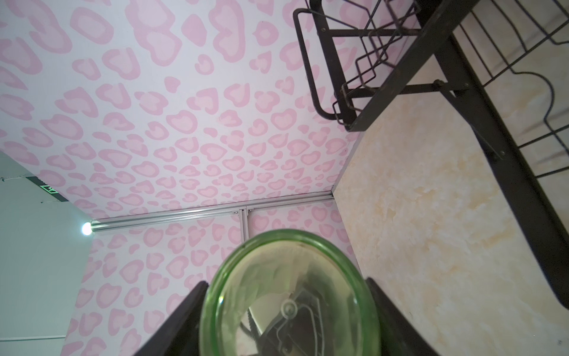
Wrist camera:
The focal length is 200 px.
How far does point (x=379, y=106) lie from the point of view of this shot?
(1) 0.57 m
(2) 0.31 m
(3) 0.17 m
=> (3) 0.17 m
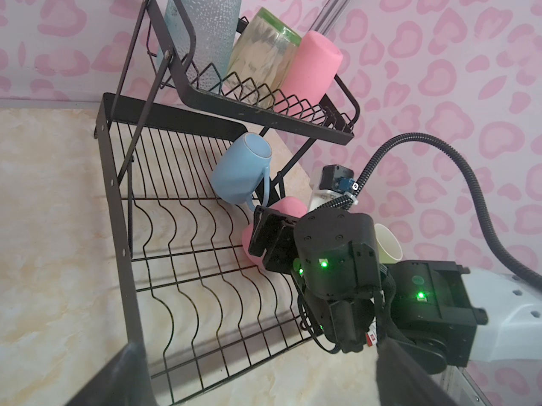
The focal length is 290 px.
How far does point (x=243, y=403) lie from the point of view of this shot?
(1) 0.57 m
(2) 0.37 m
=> (2) 0.37 m
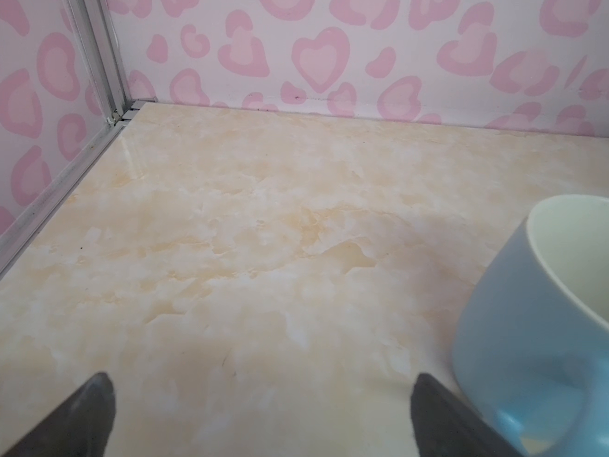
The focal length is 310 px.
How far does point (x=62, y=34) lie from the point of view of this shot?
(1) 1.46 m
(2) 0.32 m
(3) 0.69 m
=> (2) 0.32 m
